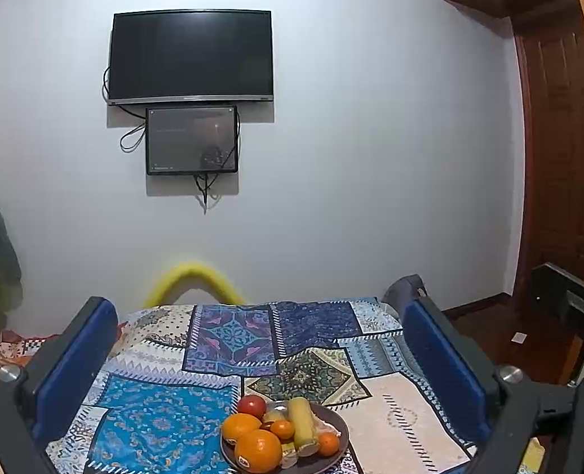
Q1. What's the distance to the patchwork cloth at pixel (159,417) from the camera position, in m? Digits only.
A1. 0.49

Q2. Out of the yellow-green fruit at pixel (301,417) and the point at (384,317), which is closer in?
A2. yellow-green fruit at pixel (301,417)

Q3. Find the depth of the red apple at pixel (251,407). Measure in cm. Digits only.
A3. 51

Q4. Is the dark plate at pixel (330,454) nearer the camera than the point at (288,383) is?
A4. Yes.

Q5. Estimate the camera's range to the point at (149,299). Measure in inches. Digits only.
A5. 59

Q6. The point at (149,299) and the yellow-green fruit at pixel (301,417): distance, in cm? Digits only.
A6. 123

